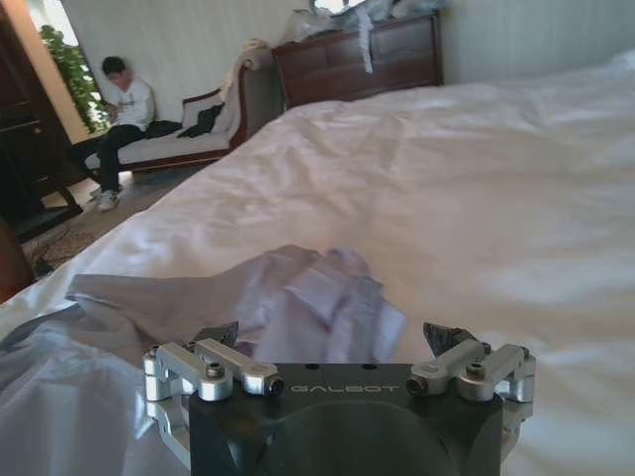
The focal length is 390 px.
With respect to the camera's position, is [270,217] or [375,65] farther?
[375,65]

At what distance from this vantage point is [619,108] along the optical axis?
2.395ft

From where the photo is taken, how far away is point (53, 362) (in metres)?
0.295

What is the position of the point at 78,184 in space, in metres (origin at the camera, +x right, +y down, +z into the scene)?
(-2.763, -0.620, 4.428)

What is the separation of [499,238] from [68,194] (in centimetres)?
371.0

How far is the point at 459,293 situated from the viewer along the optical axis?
0.362m

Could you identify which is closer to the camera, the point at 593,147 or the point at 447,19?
the point at 593,147

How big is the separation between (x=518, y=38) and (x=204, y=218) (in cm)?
306.9

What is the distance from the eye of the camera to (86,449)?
0.795 feet

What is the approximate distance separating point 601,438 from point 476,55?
326.1 centimetres

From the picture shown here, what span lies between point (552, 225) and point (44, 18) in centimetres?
559.4

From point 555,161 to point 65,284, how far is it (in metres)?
0.731

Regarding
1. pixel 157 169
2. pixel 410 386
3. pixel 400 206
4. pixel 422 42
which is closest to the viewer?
pixel 410 386

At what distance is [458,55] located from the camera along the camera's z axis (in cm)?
296.1

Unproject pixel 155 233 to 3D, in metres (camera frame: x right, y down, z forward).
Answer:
(-0.256, -0.008, 0.611)

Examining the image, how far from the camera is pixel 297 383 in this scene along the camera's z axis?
0.131m

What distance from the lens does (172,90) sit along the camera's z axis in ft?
12.324

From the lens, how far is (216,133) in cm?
302.4

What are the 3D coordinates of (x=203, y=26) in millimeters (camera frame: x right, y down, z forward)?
(-1000, -1854, 3379)

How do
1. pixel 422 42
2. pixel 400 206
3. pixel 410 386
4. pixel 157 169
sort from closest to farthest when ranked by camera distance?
pixel 410 386 → pixel 400 206 → pixel 422 42 → pixel 157 169

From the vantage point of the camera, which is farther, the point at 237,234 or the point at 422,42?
the point at 422,42

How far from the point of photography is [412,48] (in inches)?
101.94
